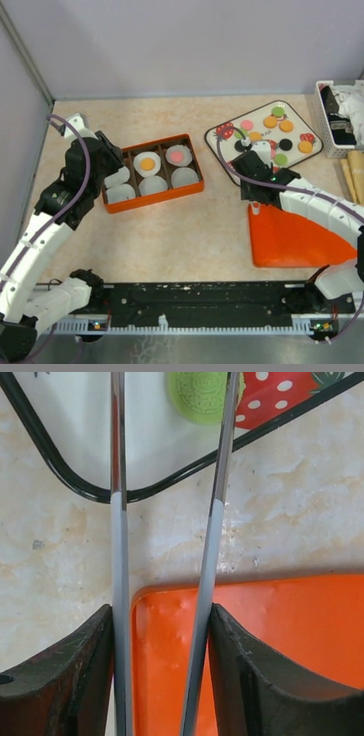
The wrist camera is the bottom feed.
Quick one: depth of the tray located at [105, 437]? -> about 20.8 centimetres
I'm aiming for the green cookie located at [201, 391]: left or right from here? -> right
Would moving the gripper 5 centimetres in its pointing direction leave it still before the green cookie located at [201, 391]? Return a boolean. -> true
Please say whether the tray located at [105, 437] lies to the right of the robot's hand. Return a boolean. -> false
